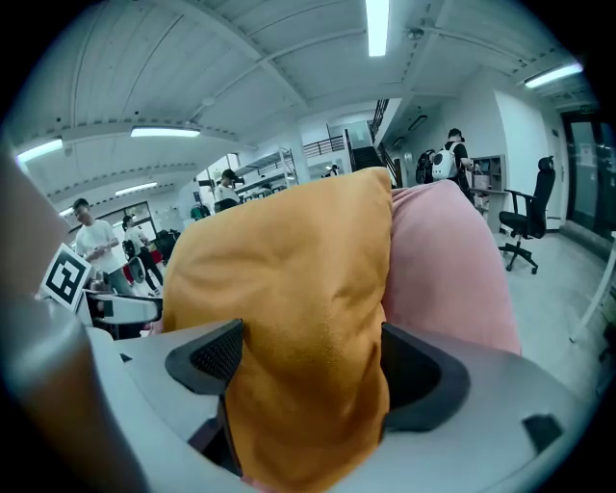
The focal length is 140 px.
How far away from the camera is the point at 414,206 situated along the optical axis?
16.3 centimetres

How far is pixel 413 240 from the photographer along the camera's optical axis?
150 mm

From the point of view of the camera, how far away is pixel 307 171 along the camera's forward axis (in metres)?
2.834

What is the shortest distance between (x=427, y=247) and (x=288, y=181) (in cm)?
277.5

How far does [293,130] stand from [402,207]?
11.281ft

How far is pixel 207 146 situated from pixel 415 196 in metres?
4.523

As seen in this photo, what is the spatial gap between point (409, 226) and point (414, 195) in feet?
0.175

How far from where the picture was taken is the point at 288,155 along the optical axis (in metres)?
2.759

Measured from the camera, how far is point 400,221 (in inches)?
6.70

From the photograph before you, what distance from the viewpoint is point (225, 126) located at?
231.0cm

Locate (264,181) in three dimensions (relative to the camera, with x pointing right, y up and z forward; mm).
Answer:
(-934, 1456, 2817)

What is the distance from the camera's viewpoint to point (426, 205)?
150 millimetres

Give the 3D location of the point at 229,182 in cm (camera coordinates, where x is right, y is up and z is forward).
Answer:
(-127.7, 110.6, 206.0)

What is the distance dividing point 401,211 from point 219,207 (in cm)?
171.8

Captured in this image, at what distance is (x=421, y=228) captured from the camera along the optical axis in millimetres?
145

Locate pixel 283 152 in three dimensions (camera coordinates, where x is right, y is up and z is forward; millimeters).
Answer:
(-486, 1888, 2469)

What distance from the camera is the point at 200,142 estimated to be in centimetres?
247.8
